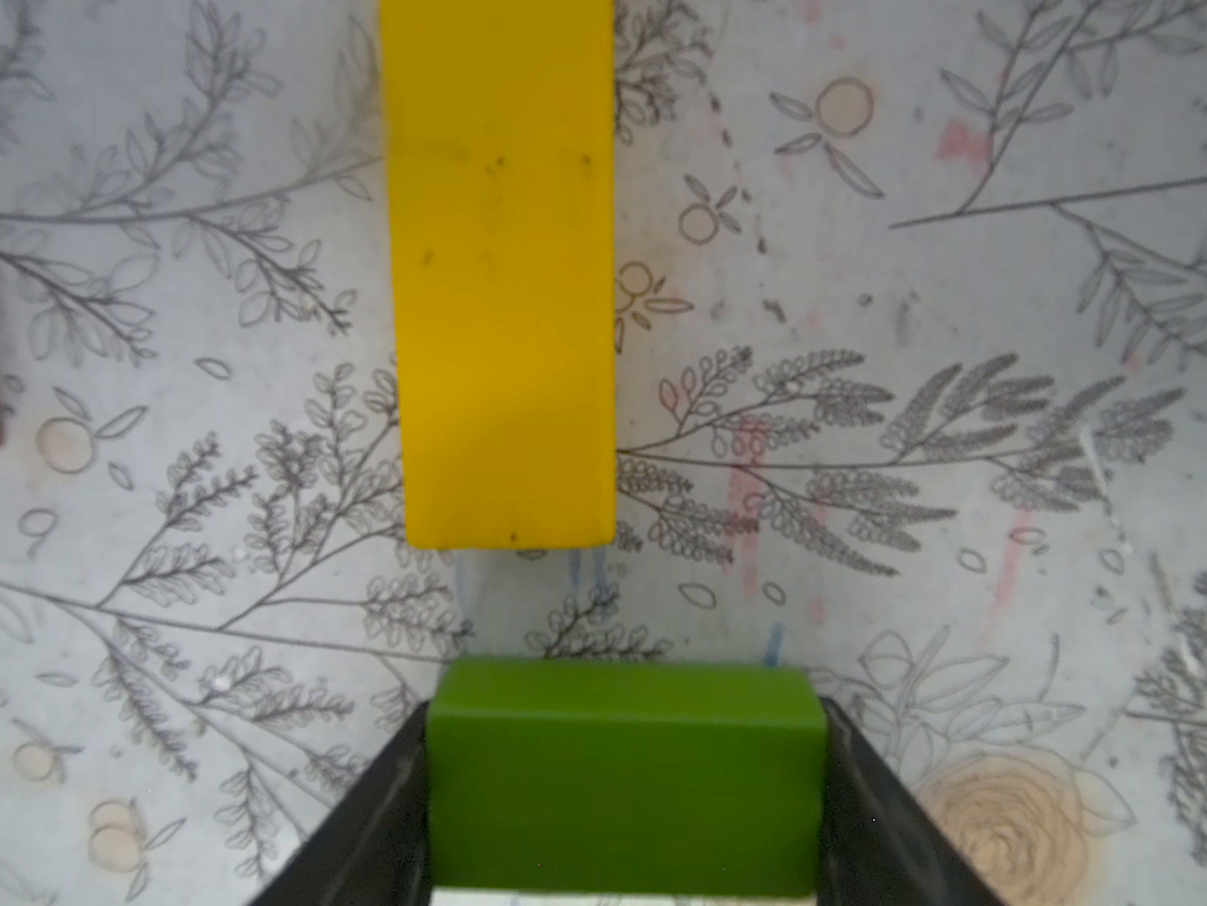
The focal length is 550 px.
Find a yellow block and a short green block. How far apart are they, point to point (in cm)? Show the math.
Yellow block: at (494, 0), depth ≈ 6.8 cm
Short green block: at (613, 778), depth ≈ 8.1 cm
Offset in the image plane ≈ 9.9 cm
Depth offset = 8.1 − 6.8 = 1.3 cm
Distance = √(offset in the image plane² + depth offset²) = √(9.9² + 1.3²) = 10.0 cm
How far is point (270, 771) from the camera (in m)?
0.098
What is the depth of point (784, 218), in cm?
8.7
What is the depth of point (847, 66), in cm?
8.4
